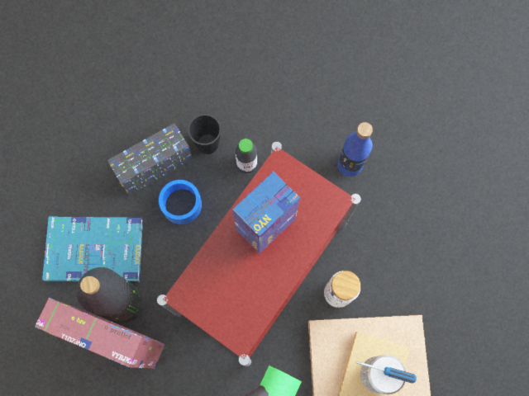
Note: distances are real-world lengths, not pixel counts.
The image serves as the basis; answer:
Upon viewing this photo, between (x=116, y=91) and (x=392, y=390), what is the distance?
94.0 centimetres

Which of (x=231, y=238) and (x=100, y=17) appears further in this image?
(x=100, y=17)

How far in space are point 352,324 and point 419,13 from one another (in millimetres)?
808

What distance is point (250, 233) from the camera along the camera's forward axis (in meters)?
1.136

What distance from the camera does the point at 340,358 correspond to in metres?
1.396

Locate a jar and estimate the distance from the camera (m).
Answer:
(342, 289), 1.331 m

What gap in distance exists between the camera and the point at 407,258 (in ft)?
4.883

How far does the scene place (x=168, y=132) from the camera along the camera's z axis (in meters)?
1.459

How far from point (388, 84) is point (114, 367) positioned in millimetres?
925

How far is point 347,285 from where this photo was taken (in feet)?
4.373

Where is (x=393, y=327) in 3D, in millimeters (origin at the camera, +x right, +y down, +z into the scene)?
(279, 281, 1414)

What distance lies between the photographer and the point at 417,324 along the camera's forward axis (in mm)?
1416

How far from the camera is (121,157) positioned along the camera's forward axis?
4.734 feet

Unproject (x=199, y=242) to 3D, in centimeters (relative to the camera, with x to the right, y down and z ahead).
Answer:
(-14.9, 10.3, 149.5)

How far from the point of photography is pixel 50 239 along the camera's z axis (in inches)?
58.01

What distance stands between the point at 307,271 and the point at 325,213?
0.254 metres

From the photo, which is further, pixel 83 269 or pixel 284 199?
pixel 83 269

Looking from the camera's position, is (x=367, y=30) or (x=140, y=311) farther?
(x=367, y=30)
